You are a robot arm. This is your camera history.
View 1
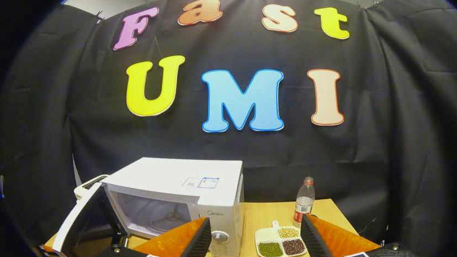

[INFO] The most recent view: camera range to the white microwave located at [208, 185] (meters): 0.404
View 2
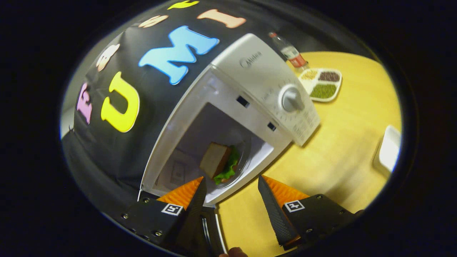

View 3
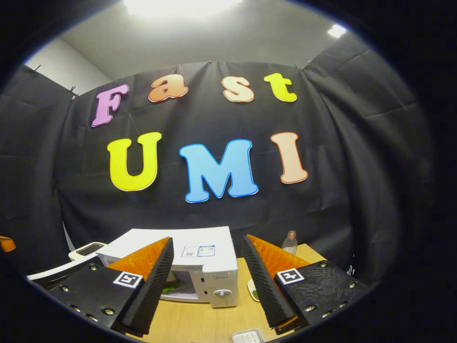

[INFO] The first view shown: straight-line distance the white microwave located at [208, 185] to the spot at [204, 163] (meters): 0.173
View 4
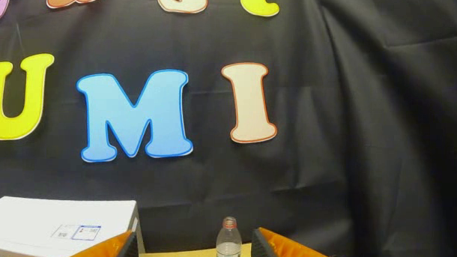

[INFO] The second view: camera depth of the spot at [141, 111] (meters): 0.400
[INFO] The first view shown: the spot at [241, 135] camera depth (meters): 0.693
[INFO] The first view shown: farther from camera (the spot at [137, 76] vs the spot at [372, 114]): spot at [137, 76]
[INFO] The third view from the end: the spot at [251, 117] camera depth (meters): 0.162
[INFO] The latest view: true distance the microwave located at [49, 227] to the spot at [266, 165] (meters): 0.631
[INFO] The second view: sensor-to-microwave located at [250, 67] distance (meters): 0.107
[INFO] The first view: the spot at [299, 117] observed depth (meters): 0.667
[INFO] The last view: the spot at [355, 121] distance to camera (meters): 0.703
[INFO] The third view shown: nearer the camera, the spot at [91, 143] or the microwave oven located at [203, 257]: microwave oven located at [203, 257]
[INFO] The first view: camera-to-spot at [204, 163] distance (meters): 0.572
